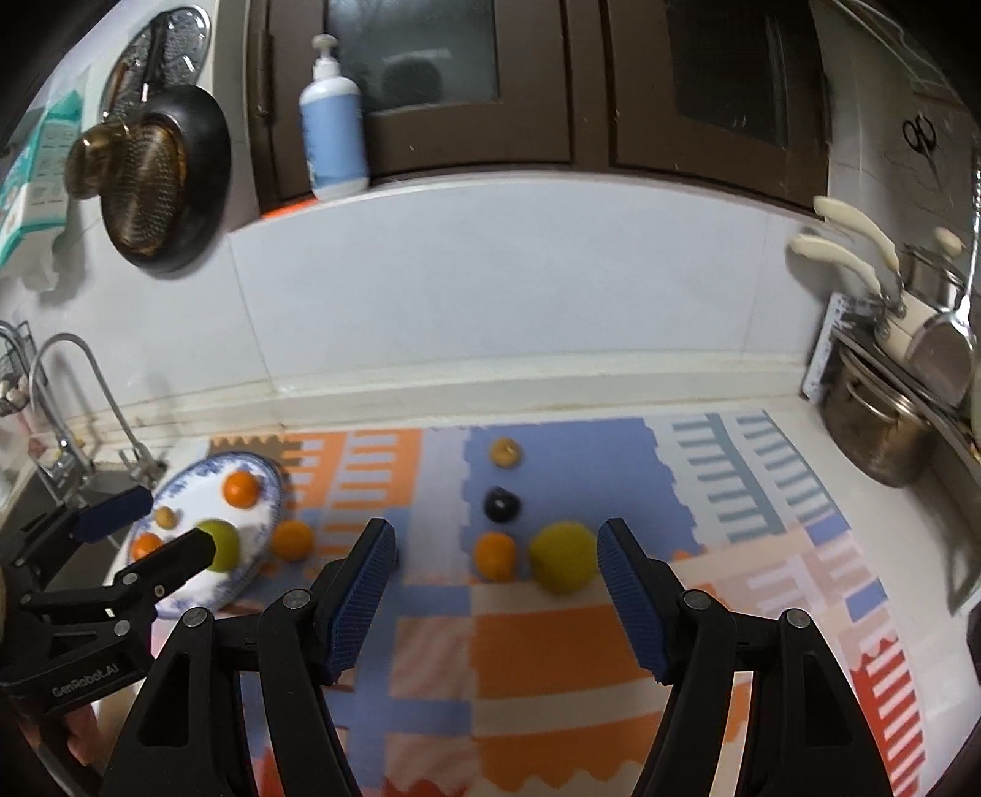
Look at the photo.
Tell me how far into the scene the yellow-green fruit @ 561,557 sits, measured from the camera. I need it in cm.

Roughly 22.7 centimetres.

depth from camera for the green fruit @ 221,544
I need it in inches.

Roughly 9.3 inches.

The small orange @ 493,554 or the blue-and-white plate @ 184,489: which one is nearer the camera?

The small orange.

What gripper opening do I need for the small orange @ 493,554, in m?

Roughly 0.031 metres.

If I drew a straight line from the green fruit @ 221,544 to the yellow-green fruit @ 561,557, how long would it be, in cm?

Roughly 26.6 centimetres.

